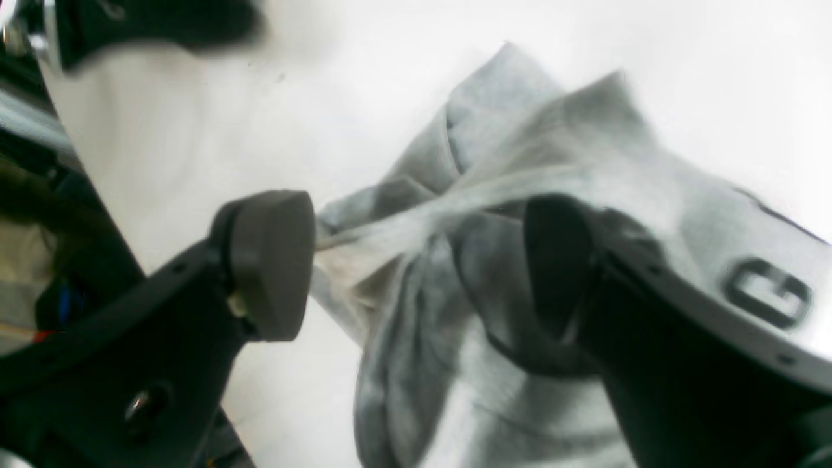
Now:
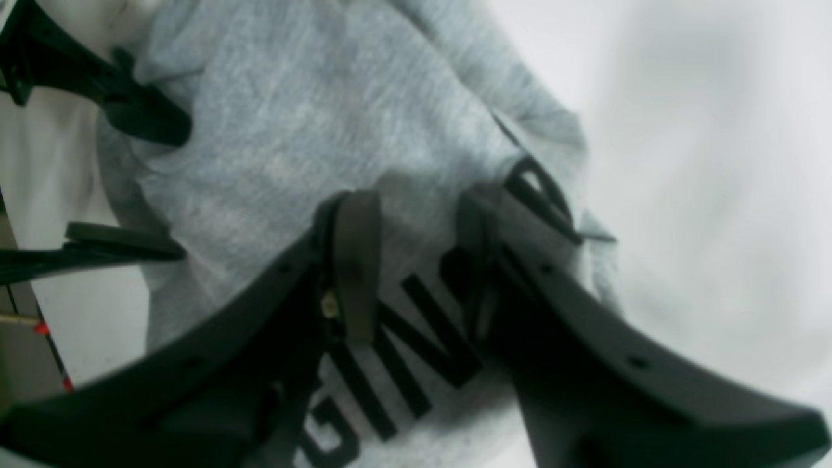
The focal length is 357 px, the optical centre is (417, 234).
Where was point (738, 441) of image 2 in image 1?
on the gripper
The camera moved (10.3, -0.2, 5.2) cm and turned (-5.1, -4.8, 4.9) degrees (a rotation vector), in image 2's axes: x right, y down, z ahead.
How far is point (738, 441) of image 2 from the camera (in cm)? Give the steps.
In image 1: it moves with the camera, so can't triangulate
Estimated depth ≈ 4.0 cm
